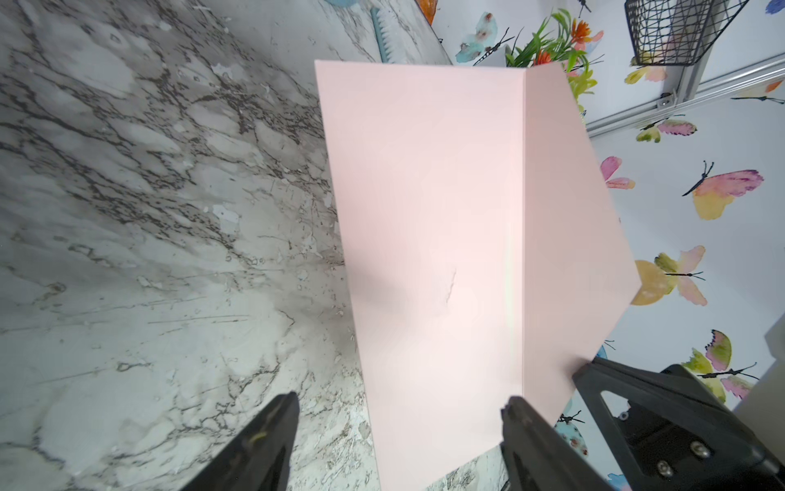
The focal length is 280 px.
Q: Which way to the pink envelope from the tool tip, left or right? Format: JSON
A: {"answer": "right"}
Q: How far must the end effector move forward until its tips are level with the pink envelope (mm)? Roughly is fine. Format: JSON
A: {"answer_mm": 68}
